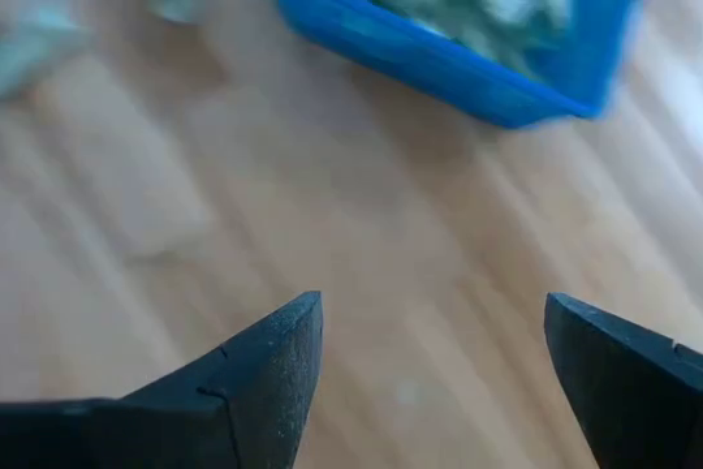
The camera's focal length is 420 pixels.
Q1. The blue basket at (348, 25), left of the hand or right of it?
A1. left

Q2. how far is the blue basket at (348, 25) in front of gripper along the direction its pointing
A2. 99 millimeters

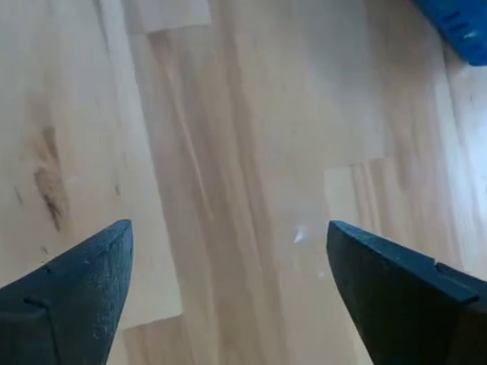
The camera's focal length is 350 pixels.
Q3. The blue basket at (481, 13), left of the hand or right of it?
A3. right

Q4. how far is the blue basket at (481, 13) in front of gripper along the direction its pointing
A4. 88 millimeters

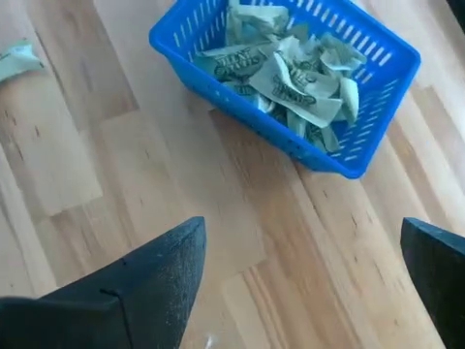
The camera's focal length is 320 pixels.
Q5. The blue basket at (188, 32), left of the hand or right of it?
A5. left

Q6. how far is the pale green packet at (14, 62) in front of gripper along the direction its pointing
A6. 122 millimeters

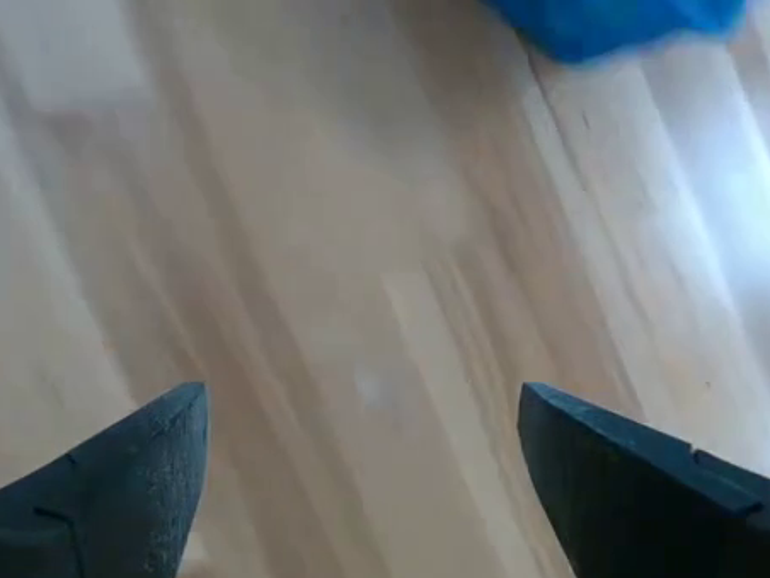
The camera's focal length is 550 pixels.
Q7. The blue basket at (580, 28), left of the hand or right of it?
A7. right

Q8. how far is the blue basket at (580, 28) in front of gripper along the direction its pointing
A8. 109 millimeters

